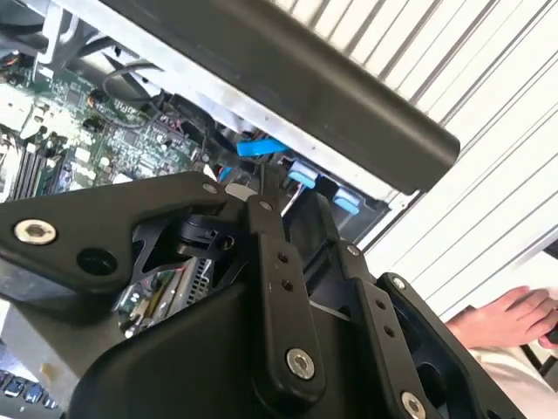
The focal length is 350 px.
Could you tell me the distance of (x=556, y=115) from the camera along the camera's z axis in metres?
0.32

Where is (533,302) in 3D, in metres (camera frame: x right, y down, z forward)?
(0.391, 0.144, 0.522)

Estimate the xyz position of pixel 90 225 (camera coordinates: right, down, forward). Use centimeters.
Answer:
(-4.1, 0.4, 7.5)

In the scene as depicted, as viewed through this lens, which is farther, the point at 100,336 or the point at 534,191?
the point at 534,191

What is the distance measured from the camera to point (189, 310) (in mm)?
74

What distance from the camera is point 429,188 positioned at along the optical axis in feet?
0.61

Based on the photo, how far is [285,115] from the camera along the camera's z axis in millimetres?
168

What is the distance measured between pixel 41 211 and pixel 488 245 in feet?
1.48

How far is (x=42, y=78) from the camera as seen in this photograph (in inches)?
12.21

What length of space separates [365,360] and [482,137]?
13.05 inches

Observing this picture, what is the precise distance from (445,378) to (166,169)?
317mm

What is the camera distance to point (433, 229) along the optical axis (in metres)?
0.40

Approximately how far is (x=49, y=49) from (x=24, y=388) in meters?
0.39

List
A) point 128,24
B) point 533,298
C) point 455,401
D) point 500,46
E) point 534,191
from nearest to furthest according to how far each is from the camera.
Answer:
1. point 455,401
2. point 128,24
3. point 500,46
4. point 534,191
5. point 533,298

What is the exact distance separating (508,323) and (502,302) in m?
0.07

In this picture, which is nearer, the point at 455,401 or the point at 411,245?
the point at 455,401

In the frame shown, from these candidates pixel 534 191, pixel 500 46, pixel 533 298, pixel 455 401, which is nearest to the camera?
pixel 455 401

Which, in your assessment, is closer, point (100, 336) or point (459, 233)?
point (100, 336)

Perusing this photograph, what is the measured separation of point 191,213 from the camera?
0.10 m

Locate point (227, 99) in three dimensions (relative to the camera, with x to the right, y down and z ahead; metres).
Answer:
(-0.024, -0.052, 0.166)

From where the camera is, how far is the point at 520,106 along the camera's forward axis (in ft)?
1.04

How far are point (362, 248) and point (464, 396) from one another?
0.432ft

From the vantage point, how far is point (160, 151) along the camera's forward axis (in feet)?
1.12
